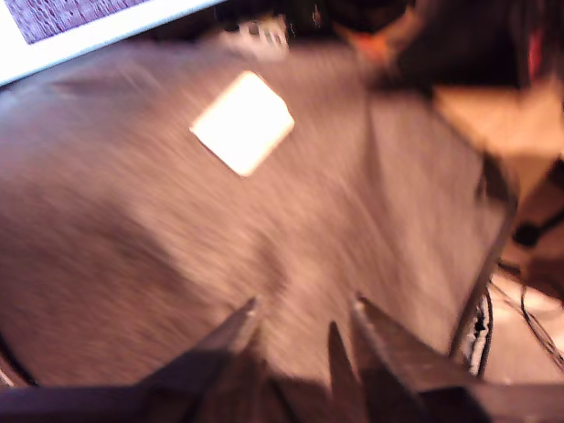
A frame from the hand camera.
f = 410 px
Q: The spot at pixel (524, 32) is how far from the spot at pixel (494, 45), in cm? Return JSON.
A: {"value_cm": 1.5}
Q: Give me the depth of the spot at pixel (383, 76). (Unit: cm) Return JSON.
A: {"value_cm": 24.1}
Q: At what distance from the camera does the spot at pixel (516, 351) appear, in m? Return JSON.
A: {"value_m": 1.086}
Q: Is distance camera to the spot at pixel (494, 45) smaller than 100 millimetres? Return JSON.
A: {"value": false}
